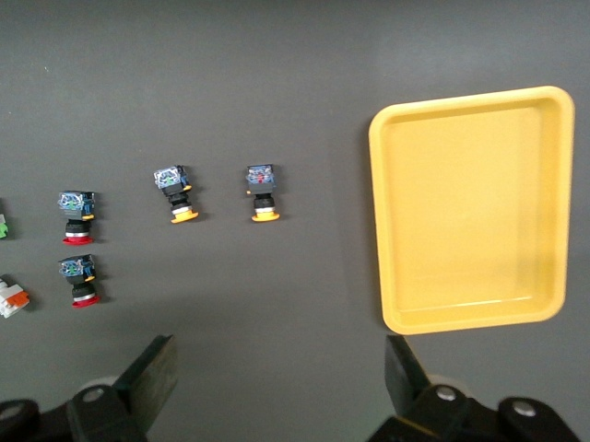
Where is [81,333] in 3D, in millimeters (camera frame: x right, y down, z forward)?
(-361, 186, 590)

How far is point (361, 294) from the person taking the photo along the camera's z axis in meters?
0.557

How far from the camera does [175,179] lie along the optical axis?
499 mm

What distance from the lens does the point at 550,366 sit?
57.4 centimetres

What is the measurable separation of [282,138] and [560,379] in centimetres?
59.4

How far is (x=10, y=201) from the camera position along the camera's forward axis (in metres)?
0.541

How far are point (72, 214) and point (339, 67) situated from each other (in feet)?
1.426

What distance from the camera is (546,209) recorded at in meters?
0.507

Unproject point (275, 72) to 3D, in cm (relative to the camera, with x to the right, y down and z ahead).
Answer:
(-3.1, -20.6, 48.7)

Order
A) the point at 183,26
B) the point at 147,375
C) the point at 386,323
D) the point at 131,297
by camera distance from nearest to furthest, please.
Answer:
the point at 147,375 → the point at 183,26 → the point at 386,323 → the point at 131,297

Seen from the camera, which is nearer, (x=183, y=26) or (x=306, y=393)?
(x=183, y=26)

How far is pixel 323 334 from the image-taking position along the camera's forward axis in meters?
0.575

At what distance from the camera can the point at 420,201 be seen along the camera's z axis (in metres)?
0.517

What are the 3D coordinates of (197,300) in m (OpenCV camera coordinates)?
(-0.160, 0.125, 0.569)

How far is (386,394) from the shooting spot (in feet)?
1.957

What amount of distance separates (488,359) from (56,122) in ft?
2.487

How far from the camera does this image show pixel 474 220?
20.54 inches

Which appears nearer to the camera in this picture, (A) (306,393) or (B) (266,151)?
(B) (266,151)

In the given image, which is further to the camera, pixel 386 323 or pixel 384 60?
pixel 386 323

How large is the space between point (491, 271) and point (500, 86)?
0.267 meters

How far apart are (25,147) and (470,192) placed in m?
0.656

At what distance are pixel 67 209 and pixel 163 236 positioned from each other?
0.139m

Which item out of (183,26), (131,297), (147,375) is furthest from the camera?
(131,297)
